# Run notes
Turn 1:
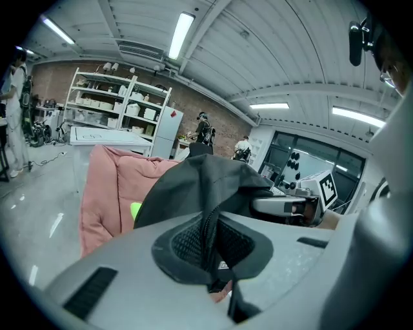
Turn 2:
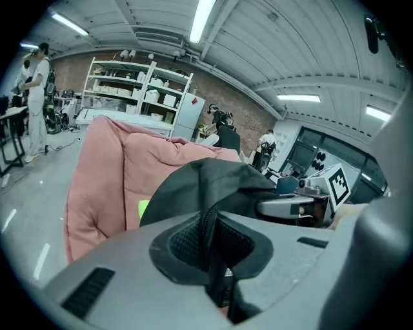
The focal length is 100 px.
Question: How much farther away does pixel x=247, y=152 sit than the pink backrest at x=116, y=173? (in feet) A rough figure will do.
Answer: Approx. 13 feet

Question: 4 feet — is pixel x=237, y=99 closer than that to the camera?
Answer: No

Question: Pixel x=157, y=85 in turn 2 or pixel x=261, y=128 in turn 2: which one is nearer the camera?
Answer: Pixel x=157, y=85 in turn 2

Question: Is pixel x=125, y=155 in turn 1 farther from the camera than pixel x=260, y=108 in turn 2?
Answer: No

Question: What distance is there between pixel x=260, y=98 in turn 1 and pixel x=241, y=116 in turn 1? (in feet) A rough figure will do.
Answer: Approx. 4 feet

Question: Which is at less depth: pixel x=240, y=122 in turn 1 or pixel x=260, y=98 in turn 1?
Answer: Pixel x=260, y=98 in turn 1

